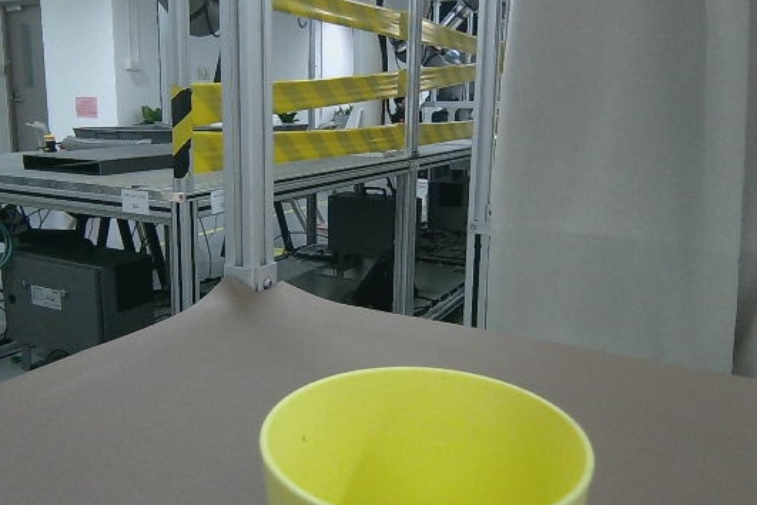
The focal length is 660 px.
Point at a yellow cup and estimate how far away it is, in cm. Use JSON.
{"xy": [401, 468], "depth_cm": 19.9}
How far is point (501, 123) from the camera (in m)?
1.04
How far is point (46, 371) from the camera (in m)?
0.43
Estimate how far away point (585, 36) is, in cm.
99.2
